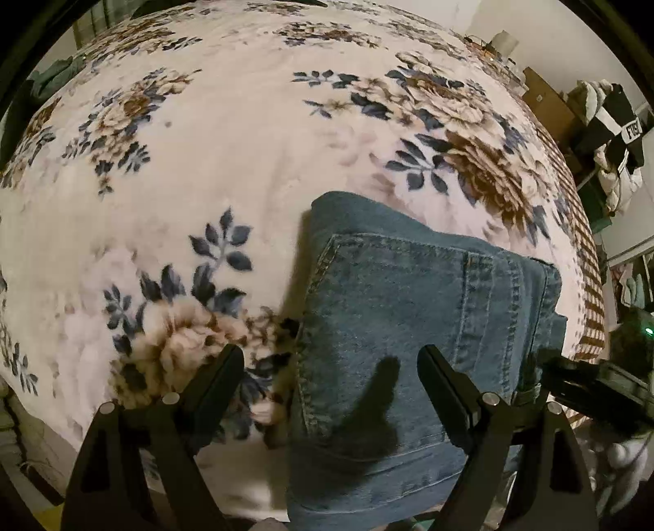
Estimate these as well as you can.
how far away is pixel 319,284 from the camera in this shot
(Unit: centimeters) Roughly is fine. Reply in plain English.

In camera coordinates, pixel 319,284 has a depth of 12 cm.

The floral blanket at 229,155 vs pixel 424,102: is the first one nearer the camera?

Yes

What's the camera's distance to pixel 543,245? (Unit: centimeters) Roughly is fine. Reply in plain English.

In camera coordinates, pixel 543,245 has a depth of 25 cm.

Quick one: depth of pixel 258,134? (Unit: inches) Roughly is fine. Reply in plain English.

The depth of pixel 258,134 is 8 in.

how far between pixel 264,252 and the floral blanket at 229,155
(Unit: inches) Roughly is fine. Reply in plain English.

From pixel 264,252 to the floral blanket at 229,155 it is 4 in.

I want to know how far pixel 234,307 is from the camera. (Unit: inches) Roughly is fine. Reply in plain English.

Looking through the camera, pixel 234,307 is about 7 in away.

